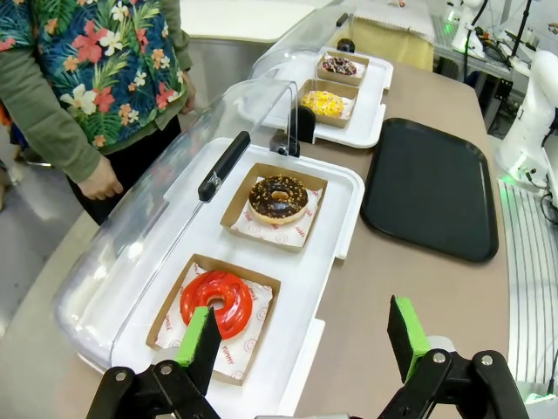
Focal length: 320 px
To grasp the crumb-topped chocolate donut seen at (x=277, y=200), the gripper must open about 92 mm.
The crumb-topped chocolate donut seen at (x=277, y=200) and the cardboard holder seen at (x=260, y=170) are 79 mm apart.
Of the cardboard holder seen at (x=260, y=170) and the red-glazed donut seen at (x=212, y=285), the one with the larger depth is the cardboard holder.
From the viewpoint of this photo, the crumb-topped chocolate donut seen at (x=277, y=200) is 495 mm away.
